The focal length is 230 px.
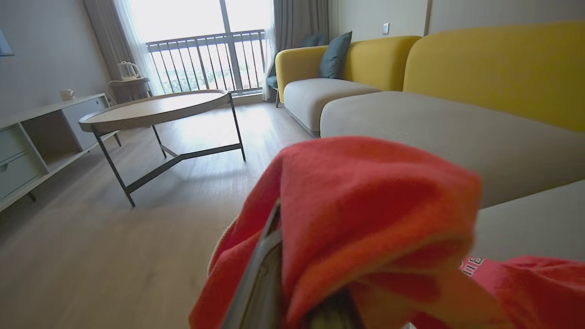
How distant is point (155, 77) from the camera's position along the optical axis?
3.152 metres

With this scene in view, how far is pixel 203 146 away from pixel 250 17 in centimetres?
240.9

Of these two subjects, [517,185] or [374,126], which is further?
[374,126]

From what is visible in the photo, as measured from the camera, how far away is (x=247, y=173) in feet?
4.598

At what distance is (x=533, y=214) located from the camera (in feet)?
1.168

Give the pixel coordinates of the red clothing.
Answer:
(365, 214)

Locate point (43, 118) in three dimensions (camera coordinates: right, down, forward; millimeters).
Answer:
(-1678, -310, 1461)

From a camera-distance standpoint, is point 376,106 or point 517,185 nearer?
point 517,185

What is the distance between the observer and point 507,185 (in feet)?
1.629

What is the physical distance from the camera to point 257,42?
340.3 cm

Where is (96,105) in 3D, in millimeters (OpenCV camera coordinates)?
(-1644, -494, 1871)

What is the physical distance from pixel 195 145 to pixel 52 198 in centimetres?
96.9

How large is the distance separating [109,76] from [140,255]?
9.861ft

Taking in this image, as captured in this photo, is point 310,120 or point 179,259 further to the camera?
point 310,120

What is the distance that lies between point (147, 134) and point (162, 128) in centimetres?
21.1

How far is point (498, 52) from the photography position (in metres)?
0.928

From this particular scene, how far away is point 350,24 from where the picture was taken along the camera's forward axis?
2.656 metres

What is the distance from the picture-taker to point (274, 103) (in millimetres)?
3193
